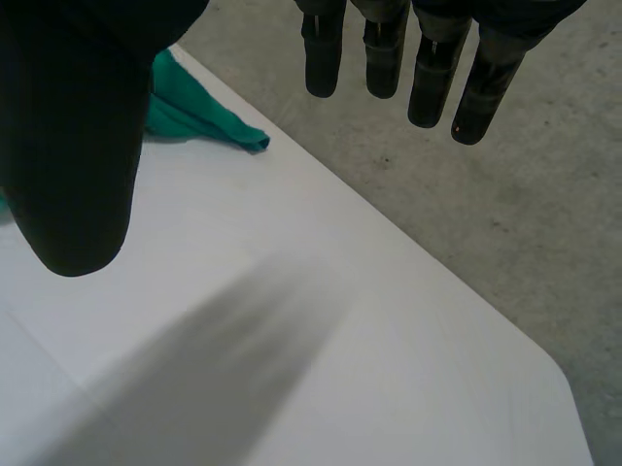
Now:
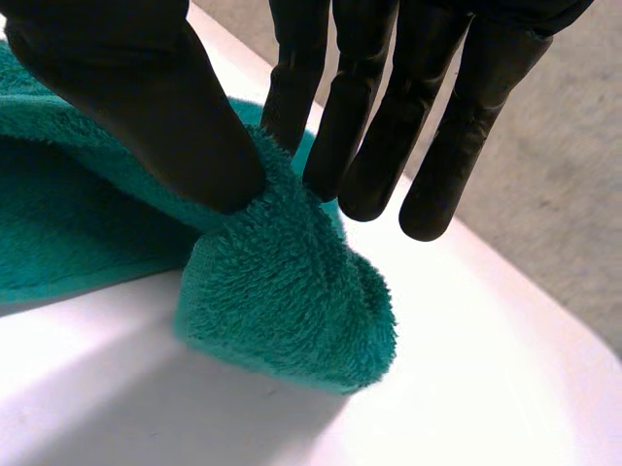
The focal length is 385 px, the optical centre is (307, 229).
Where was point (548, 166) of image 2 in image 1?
[498, 188]
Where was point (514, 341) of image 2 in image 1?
[460, 378]
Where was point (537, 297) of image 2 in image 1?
[488, 318]
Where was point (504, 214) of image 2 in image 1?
[457, 233]
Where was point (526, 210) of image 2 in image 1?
[477, 230]
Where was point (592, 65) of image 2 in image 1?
[537, 90]
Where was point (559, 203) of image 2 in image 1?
[508, 224]
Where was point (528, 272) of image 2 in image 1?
[480, 290]
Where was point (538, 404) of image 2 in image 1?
[480, 450]
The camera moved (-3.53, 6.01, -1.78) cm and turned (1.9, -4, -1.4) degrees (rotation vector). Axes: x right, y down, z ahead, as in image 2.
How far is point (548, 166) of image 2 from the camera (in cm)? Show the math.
Match in image 1: (498, 188)
Lens distortion: small
Without the rotation = (498, 188) rotated by (-1.9, 4, 1.4) degrees = (533, 205)
Parallax in y = 205 − 166 = 39 px
Pixels from centre = 205 − 229 = -24 px
Depth = (focal length × move down − pixels from centre × move ahead) ÷ parallax = (385 × 6.01 − (-24) × (-1.78)) ÷ 39 = (2313.85 − 42.72) ÷ 39 = 2271.13 ÷ 39 = 58.2 cm
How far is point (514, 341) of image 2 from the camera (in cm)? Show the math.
Match in image 1: (460, 378)
Lens distortion: small
Without the rotation = (460, 378) rotated by (-1.9, 4, 1.4) degrees = (490, 402)
Parallax in y = 402 − 341 = 61 px
Pixels from centre = 402 − 229 = 173 px
Depth = (focal length × move down − pixels from centre × move ahead) ÷ parallax = (385 × 6.01 − 173 × (-1.78)) ÷ 61 = (2313.85 − (-307.94)) ÷ 61 = 2621.79 ÷ 61 = 43.0 cm
